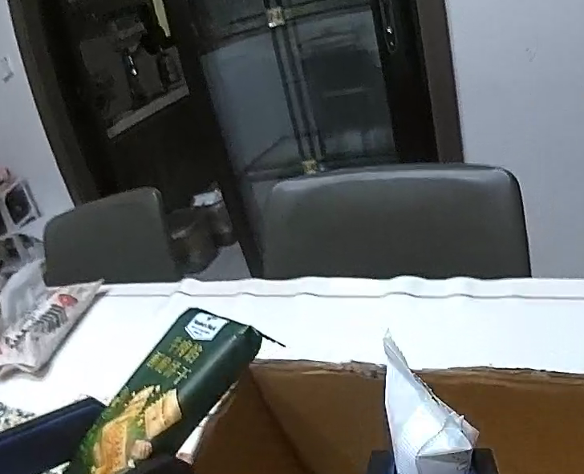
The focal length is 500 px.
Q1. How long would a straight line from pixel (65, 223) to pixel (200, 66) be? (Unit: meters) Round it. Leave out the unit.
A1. 0.8

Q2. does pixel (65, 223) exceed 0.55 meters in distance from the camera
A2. yes

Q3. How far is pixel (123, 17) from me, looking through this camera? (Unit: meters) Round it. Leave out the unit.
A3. 2.8

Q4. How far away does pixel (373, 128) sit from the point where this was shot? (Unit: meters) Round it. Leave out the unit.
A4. 1.5

